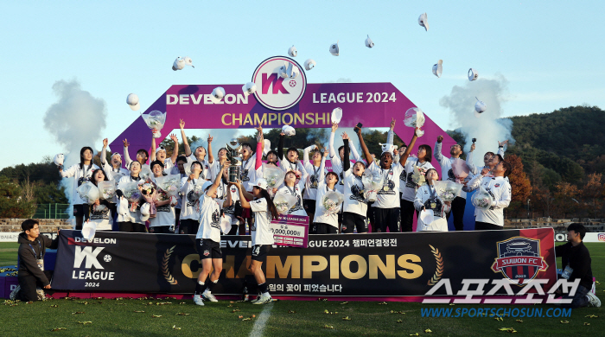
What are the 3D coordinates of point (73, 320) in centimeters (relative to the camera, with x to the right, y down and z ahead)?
(-271, 179, 589)

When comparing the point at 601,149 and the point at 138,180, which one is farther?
the point at 601,149

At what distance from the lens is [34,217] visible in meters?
33.4

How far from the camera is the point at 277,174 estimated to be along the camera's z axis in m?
7.73

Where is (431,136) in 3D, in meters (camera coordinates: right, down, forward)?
(3.26, -0.82, 12.60)

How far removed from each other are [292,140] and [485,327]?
3853 centimetres

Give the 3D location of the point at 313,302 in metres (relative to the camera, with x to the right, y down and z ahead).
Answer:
(0.16, 1.93, 7.21)

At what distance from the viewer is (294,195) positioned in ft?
24.7

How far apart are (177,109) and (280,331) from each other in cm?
909

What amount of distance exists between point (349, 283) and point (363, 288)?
8.2 inches

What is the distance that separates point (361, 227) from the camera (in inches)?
330

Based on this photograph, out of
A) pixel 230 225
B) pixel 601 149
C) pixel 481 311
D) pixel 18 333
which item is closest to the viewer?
pixel 18 333

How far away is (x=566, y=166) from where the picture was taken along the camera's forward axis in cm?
6028

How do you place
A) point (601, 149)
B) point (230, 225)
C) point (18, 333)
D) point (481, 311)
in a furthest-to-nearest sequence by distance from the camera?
point (601, 149) → point (230, 225) → point (481, 311) → point (18, 333)

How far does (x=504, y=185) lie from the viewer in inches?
300

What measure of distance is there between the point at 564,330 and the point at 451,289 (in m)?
1.84

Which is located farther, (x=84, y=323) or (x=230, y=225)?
(x=230, y=225)

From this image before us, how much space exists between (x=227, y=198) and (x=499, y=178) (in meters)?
4.21

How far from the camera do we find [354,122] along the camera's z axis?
506 inches

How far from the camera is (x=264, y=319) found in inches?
234

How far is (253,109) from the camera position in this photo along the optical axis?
13.0 meters

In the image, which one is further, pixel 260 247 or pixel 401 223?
pixel 401 223

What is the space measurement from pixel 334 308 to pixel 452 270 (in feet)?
5.98
